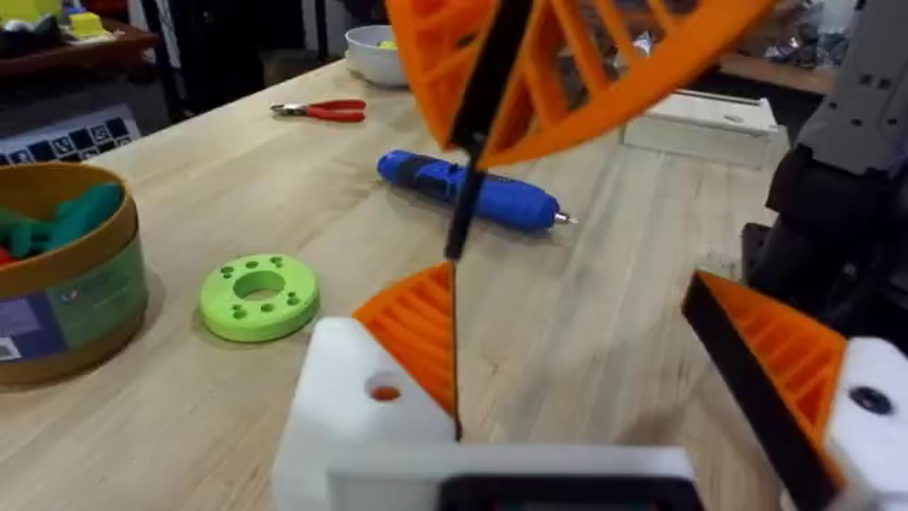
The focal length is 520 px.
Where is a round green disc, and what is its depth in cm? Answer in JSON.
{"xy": [229, 304], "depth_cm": 38.1}
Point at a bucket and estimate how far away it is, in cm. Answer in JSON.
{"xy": [85, 290], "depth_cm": 31.8}
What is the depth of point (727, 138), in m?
0.688
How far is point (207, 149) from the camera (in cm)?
63.0
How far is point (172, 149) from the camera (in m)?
0.625
